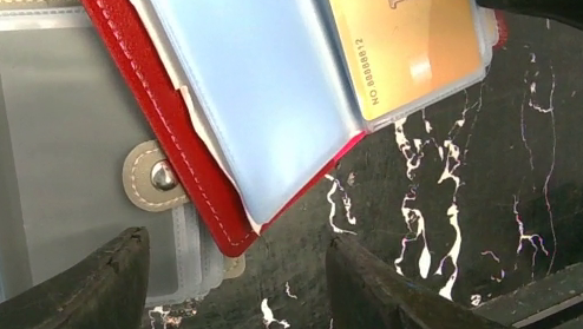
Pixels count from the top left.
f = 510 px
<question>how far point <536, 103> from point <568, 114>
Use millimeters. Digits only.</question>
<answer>24</answer>
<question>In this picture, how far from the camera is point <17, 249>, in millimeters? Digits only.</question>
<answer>144</answer>
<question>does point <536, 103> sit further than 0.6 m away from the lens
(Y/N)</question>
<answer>N</answer>
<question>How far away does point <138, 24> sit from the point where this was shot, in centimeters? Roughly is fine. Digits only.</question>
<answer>14</answer>
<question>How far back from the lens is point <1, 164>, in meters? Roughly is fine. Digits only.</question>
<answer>0.14</answer>
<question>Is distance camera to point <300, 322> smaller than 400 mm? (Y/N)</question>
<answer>Y</answer>
